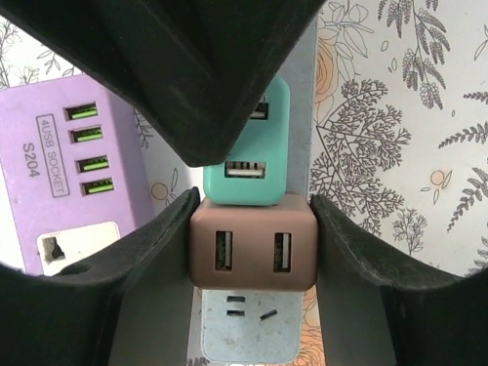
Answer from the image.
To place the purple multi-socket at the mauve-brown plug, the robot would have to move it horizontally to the right in the image.
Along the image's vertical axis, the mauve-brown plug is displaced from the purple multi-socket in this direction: down.
